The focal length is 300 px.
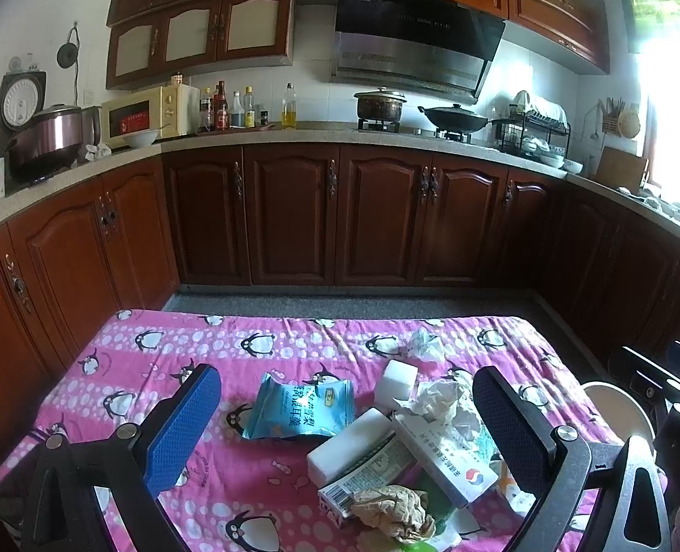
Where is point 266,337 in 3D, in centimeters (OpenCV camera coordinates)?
(-11.4, 9.6, 45.8)

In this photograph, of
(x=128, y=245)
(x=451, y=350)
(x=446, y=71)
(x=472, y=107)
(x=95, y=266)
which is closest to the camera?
(x=451, y=350)

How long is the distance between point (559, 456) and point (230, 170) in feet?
4.410

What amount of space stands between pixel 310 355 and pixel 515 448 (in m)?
0.377

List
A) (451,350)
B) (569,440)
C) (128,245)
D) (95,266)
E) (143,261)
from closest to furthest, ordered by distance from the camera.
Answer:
1. (569,440)
2. (451,350)
3. (95,266)
4. (128,245)
5. (143,261)

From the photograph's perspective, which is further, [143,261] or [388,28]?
[388,28]

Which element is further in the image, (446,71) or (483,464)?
(446,71)

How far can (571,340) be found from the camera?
123.1 centimetres

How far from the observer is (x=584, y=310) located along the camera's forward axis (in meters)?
1.151

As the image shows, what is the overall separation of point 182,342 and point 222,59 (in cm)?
145.3

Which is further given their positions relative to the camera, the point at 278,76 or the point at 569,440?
the point at 278,76

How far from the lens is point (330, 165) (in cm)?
120.9

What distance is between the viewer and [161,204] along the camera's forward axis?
1.168 metres

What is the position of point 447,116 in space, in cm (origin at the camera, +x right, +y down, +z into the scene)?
(53.7, -81.3, 131.6)

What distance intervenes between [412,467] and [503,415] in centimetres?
20.2

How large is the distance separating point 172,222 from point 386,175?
100.0cm

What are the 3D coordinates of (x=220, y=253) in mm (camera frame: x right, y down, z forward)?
(-569, -108, 1364)

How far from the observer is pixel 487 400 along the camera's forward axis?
0.314ft

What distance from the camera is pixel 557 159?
53.62 inches

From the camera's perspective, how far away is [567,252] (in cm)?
128.2

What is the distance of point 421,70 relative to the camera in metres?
1.420

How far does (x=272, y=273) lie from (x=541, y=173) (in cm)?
146.8

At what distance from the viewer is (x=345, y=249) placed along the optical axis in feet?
4.593
